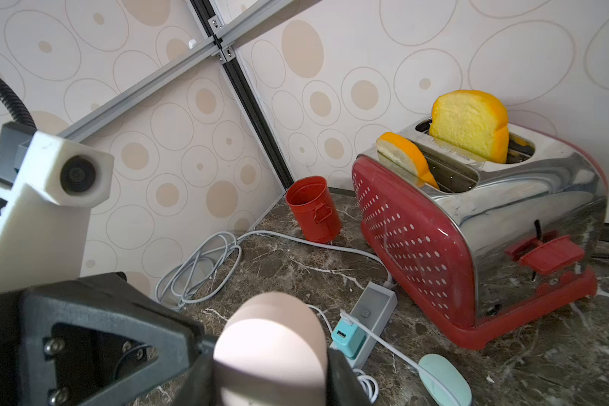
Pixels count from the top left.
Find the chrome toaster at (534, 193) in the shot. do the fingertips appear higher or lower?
Lower.
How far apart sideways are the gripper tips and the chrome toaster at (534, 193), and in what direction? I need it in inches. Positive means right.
+9.8
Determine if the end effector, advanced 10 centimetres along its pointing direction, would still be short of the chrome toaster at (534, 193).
Yes.
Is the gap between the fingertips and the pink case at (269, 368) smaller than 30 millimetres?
Yes.
